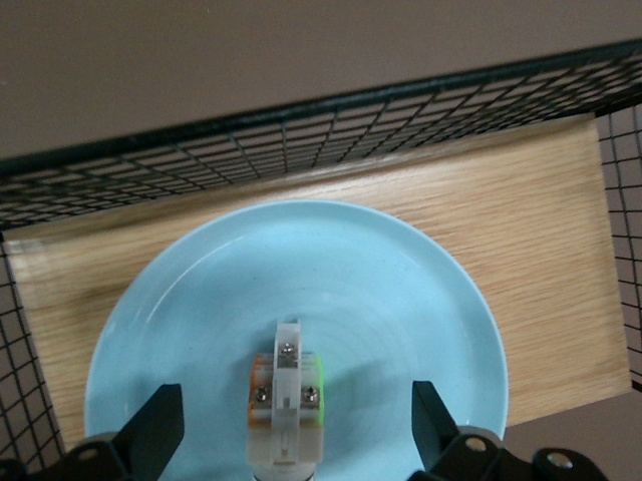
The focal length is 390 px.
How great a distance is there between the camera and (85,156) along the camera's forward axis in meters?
0.083

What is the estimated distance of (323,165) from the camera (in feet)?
0.585

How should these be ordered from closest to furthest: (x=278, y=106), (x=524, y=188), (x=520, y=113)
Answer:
(x=278, y=106)
(x=520, y=113)
(x=524, y=188)

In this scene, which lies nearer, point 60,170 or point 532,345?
point 60,170

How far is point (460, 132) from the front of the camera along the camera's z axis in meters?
0.171

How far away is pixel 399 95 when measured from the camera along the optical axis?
0.086 meters

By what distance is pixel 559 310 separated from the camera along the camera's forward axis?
0.648 feet

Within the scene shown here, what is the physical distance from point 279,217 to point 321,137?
0.053 metres

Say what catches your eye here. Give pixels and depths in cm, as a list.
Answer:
- small white-bodied red button (288, 396): 15.3 cm
- round pale-blue plate (301, 261): 17.8 cm

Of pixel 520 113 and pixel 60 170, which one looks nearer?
pixel 60 170

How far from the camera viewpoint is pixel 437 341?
0.187 metres

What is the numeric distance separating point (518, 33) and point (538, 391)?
19.1 centimetres

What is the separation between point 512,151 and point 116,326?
0.196 m

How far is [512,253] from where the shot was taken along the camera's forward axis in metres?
0.192

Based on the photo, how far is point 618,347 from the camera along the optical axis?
20.3 centimetres

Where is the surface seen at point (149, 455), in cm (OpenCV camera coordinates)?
(-5.5, 6.7, 12.2)

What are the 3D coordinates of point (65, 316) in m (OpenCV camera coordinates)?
(-0.115, 0.032, 0.172)

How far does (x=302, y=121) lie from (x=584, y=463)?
0.113 meters
